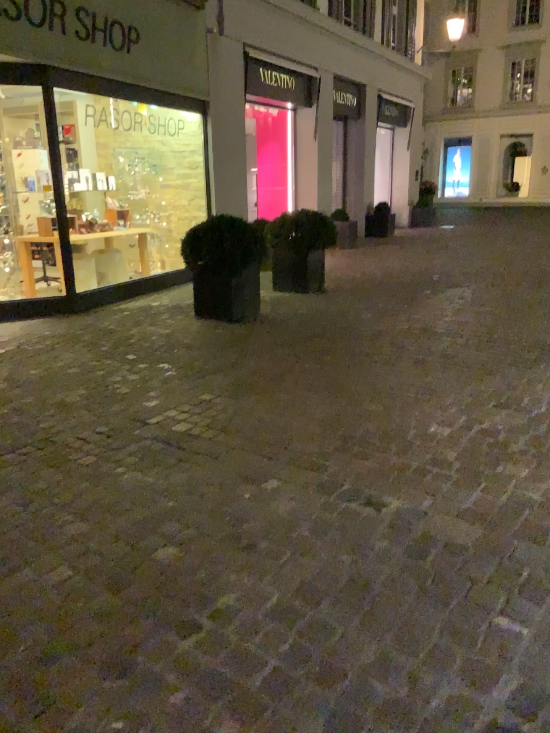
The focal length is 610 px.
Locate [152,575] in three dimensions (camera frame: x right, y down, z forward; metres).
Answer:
(-0.43, 0.77, 2.17)

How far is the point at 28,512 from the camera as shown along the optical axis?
104 inches

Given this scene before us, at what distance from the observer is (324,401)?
3.85 m

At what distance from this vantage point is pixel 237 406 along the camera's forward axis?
3818 mm

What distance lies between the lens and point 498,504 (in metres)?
2.61

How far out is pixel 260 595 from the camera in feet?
6.74

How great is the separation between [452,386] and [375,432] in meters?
0.95

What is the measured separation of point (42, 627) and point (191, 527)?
0.70 m

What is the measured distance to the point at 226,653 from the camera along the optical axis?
1802mm

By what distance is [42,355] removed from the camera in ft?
16.4

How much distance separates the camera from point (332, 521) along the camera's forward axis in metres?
2.50

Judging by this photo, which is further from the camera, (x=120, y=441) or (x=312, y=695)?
(x=120, y=441)

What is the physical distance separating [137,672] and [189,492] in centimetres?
107

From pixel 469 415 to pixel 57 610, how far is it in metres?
2.47

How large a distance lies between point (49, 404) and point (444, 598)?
9.31 feet

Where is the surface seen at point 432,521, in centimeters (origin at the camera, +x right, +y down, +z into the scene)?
(65, 67, 249)

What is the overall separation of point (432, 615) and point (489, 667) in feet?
0.82

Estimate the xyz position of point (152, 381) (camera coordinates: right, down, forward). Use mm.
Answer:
(-873, 160, 4352)

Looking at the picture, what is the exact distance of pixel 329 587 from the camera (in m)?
2.09
